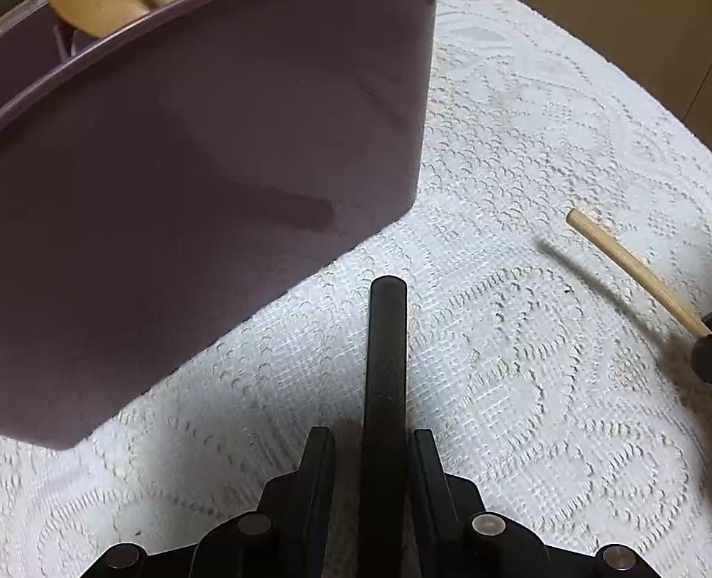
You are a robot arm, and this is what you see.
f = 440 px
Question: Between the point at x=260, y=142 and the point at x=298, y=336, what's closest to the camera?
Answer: point at x=260, y=142

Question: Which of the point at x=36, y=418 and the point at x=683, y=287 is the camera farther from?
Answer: point at x=683, y=287

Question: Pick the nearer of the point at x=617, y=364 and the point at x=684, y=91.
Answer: point at x=617, y=364

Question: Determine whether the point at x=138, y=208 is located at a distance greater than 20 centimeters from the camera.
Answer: no

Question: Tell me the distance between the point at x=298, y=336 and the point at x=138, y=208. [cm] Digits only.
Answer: 7.2

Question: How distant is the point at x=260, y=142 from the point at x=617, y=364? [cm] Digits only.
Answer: 13.0

